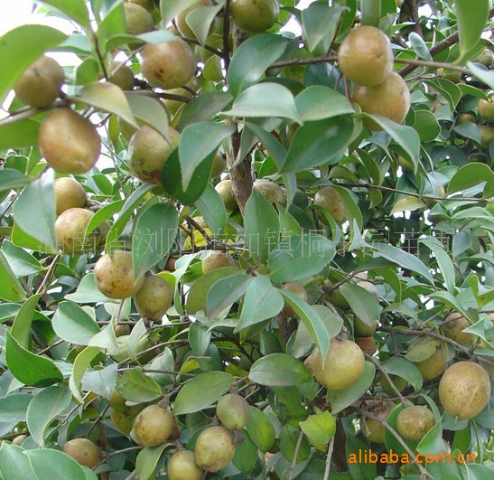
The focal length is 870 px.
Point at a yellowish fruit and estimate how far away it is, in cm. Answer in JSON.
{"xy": [69, 142], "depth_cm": 49.7}
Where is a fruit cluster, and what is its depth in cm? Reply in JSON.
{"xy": [373, 75], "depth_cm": 57.0}
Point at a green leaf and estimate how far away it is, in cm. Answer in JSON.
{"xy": [38, 210], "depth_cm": 50.1}
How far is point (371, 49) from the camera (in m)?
0.562
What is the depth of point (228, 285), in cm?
63.0
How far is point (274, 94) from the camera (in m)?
0.540
